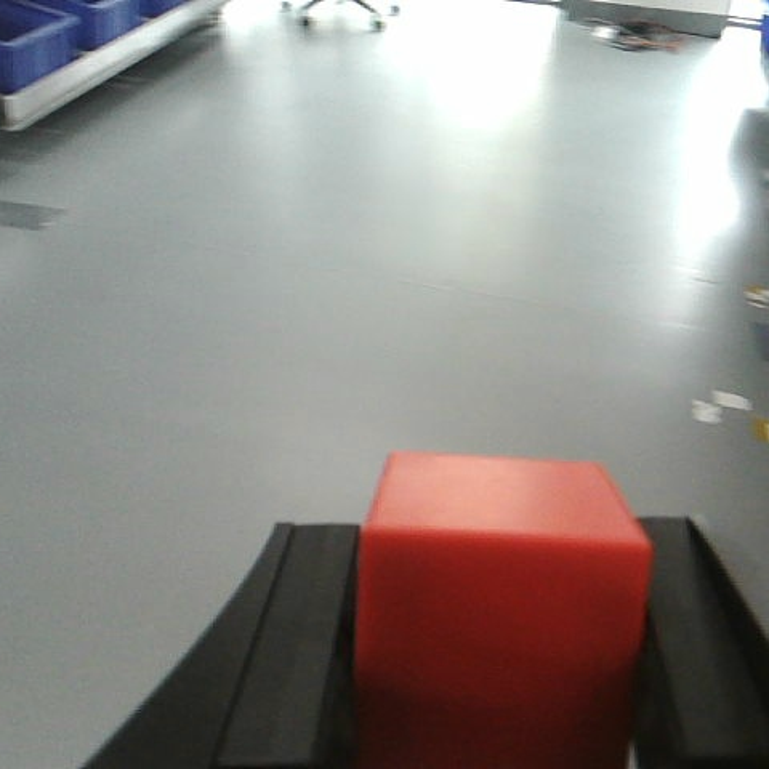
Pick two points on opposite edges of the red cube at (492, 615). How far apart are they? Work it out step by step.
Real size: about 3.4 cm
Endpoints: (358, 609), (643, 622)
Size in pixels = sqrt((643 - 358)^2 + (622 - 609)^2) = 285 px
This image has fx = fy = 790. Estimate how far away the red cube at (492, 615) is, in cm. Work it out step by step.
Depth = focal length * real size / size in pixels = 790 * 3.4 / 285 = 9.4 cm
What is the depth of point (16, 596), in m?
1.248
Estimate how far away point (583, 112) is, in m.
3.312
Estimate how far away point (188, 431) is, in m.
1.575
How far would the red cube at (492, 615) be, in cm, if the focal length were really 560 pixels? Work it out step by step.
Depth = focal length * real size / size in pixels = 560 * 3.4 / 285 = 6.7 cm
